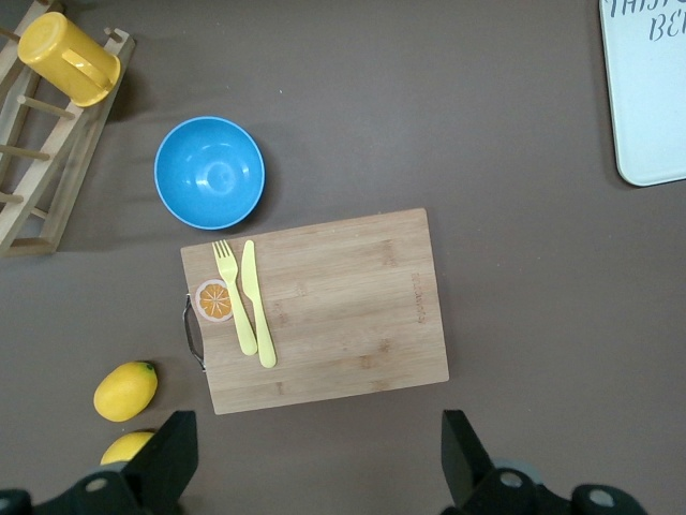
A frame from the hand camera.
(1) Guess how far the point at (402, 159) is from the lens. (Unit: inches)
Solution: About 21.5 in
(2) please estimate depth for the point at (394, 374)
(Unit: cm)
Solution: About 56.0 cm
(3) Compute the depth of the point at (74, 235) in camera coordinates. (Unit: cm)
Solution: About 56.2 cm
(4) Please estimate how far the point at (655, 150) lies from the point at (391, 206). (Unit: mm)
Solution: About 350 mm
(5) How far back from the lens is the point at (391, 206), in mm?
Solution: About 551 mm
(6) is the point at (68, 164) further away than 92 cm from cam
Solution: No
